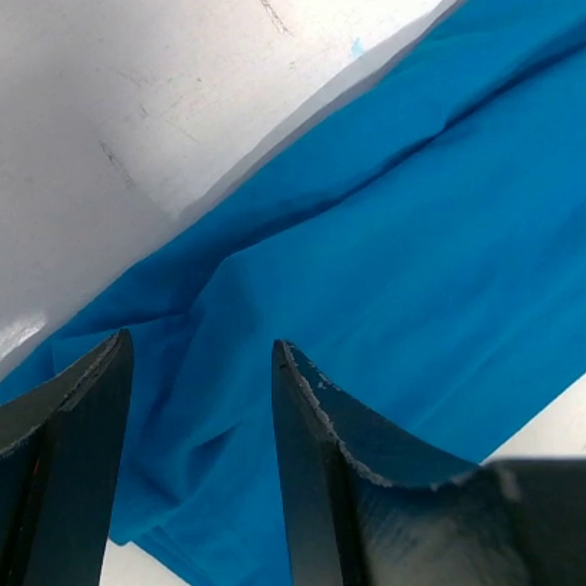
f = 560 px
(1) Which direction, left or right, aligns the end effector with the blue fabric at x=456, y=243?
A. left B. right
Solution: B
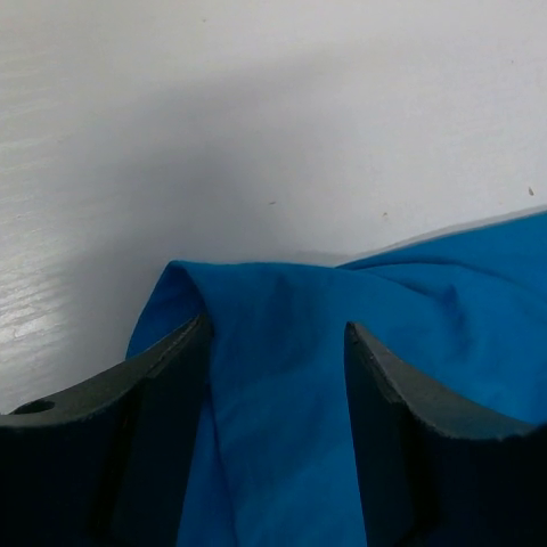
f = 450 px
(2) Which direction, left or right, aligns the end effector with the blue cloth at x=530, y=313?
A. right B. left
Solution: A
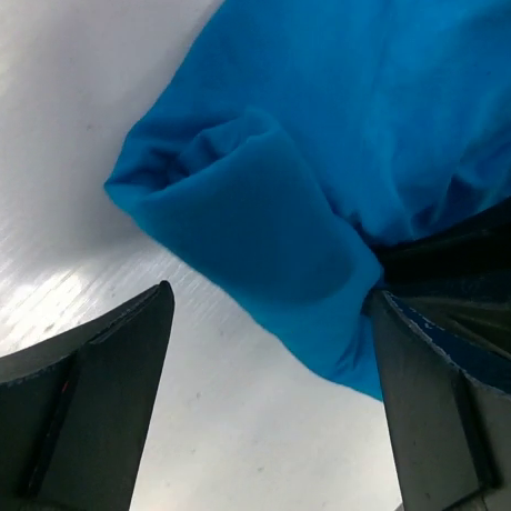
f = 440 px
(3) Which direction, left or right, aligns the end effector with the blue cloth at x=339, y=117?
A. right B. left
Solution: A
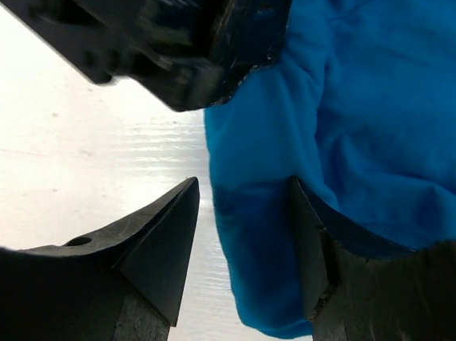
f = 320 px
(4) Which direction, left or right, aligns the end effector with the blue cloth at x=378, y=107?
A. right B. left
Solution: A
